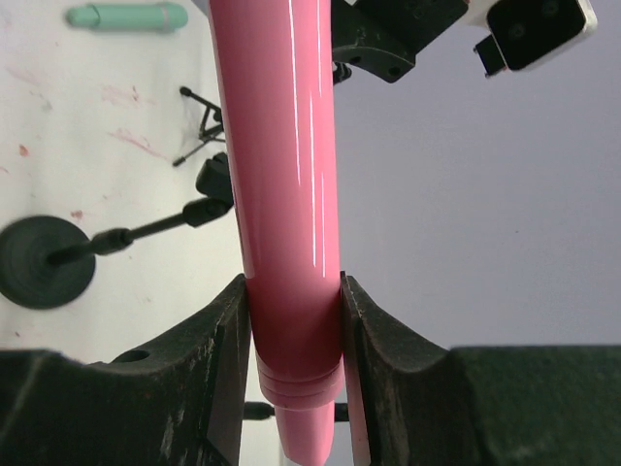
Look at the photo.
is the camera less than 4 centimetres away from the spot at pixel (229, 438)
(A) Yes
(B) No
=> (B) No
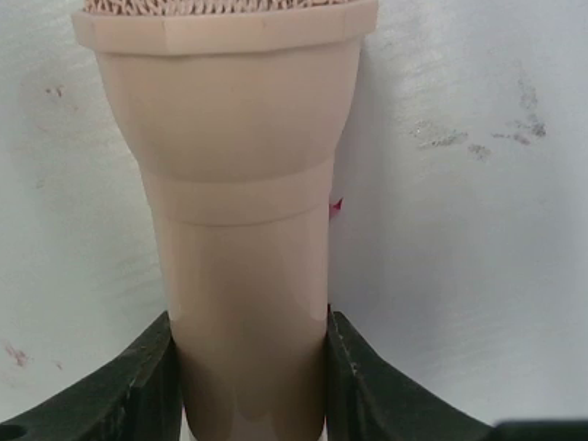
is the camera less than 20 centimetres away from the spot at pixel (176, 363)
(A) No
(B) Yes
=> (B) Yes
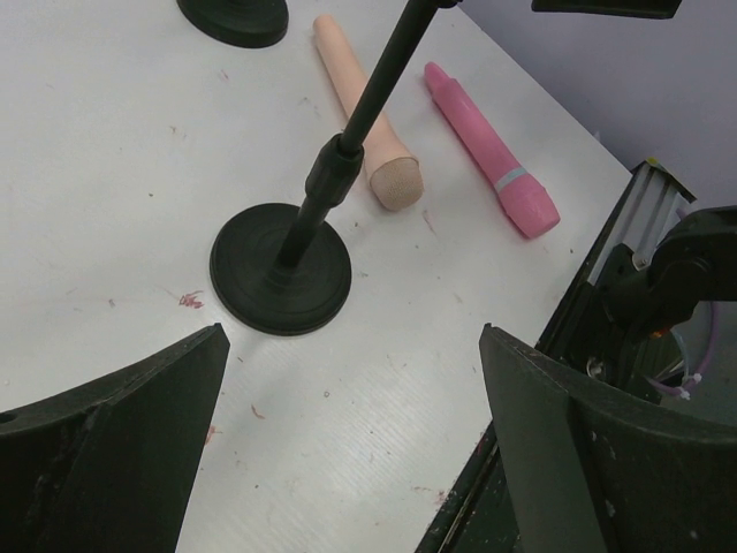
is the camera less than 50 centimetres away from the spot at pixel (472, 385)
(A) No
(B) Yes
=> (B) Yes
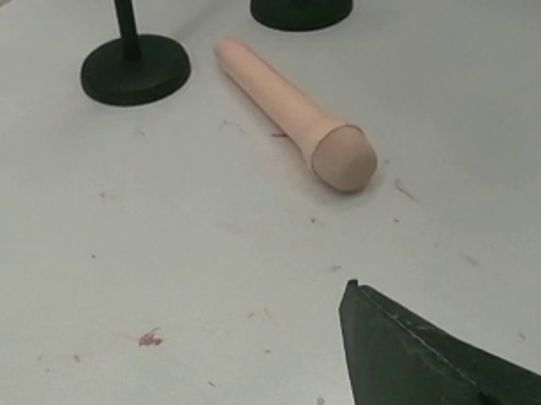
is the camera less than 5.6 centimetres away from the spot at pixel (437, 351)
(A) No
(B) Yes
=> (A) No
